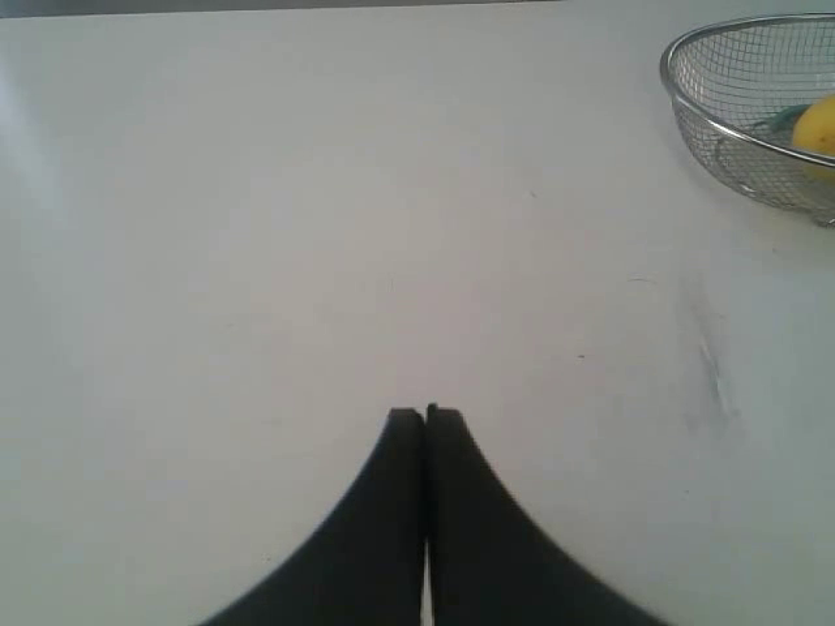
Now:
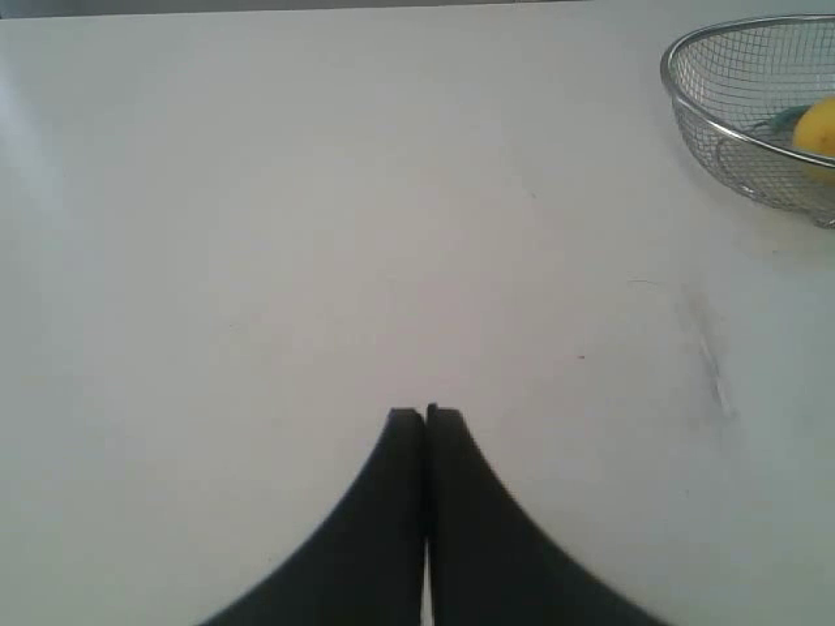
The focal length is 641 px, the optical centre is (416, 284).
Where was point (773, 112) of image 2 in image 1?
[772, 112]
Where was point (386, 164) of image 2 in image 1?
[385, 164]
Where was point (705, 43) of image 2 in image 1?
[704, 42]
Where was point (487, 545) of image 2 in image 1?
on the gripper
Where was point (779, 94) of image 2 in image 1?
[779, 93]
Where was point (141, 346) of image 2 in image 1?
[139, 345]
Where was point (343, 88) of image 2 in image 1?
[342, 87]
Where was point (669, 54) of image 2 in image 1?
[669, 53]
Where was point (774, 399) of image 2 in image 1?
[774, 398]
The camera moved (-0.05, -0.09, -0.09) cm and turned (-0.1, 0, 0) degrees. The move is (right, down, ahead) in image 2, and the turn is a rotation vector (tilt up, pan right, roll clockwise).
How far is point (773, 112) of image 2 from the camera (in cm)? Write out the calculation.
Match in image 1: (772, 112)
Lens distortion: small
Without the rotation = (772, 112) rotated by (0.1, 0, 0) degrees = (772, 111)
Disparity in x = 772 - 773 = -1 px, too small to triangulate
Depth by eye ≈ 46.2 cm
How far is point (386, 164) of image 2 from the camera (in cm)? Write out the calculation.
Match in image 1: (385, 164)
Lens distortion: small
Without the rotation = (385, 164) rotated by (0.1, 0, 0) degrees = (385, 163)
Disparity in x = 385 - 386 = -1 px, too small to triangulate
Depth by eye ≈ 44.0 cm
